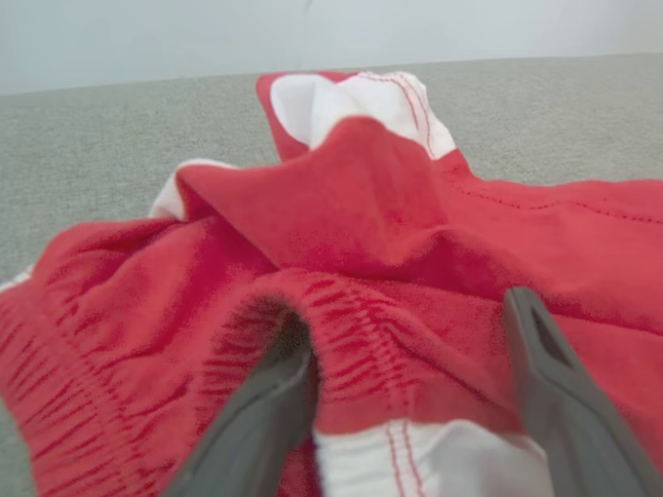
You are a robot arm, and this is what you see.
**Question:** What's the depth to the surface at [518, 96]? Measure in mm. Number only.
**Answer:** 293

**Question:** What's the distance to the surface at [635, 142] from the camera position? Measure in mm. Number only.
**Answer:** 251

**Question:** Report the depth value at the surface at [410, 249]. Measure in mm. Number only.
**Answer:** 103

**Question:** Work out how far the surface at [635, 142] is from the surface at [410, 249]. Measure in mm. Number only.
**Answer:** 226

